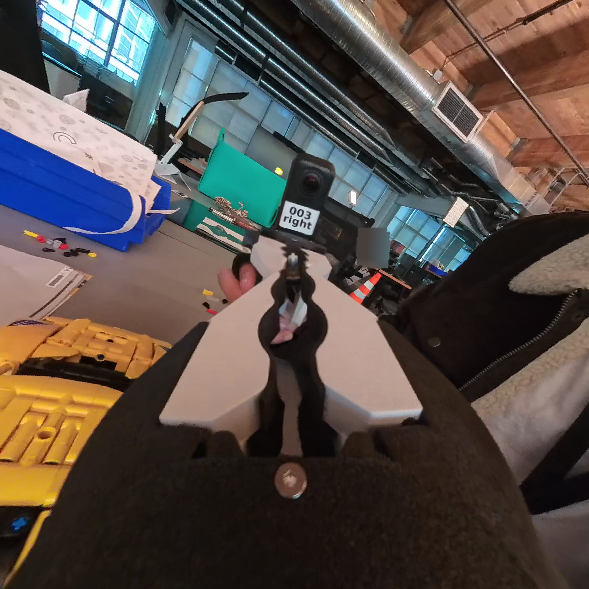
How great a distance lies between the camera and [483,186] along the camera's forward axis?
4671 mm

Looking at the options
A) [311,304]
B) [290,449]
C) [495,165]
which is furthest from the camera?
[495,165]

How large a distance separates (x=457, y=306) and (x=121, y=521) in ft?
1.26

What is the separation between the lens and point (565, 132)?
11.208 ft

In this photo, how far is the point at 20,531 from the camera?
0.327 feet

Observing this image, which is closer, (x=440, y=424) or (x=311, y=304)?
(x=440, y=424)

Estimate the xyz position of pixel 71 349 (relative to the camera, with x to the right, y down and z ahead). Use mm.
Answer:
(-162, 41, 196)

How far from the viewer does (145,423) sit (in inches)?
2.49

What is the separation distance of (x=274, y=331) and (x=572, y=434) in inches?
10.82

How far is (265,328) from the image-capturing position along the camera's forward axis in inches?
3.79

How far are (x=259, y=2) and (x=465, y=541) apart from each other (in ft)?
19.79

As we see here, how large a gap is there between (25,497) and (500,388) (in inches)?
14.01

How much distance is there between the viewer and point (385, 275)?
3623 mm

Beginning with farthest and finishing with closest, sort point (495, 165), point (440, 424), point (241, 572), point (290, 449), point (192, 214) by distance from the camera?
point (495, 165) > point (192, 214) > point (290, 449) > point (440, 424) > point (241, 572)

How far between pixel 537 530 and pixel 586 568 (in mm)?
29

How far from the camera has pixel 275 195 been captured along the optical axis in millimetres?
1375

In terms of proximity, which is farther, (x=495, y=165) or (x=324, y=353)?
(x=495, y=165)

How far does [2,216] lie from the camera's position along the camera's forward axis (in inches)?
14.17

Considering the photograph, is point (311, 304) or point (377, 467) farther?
point (311, 304)

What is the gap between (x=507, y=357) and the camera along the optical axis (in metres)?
0.26

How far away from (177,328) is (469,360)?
356mm

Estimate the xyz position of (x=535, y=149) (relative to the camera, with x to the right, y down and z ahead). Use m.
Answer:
(3.476, -2.082, 3.791)

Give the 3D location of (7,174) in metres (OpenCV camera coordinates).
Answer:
(-0.386, -0.161, 0.363)
